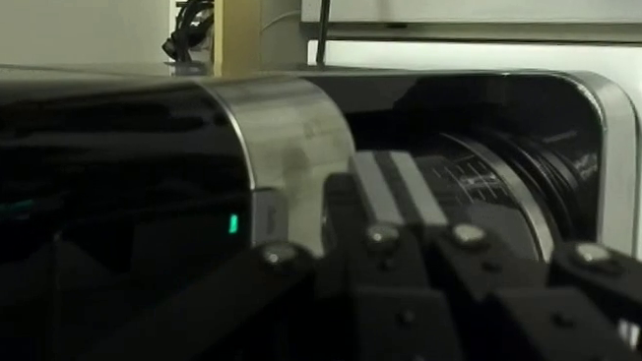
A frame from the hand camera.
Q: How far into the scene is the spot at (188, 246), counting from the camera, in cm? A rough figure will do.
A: 18
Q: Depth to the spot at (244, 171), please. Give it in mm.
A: 189
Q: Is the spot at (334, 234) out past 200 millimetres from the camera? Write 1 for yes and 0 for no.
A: 0
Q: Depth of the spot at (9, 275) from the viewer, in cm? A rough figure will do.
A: 15
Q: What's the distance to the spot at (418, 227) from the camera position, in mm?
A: 140
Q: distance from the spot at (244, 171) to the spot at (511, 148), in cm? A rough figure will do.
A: 22
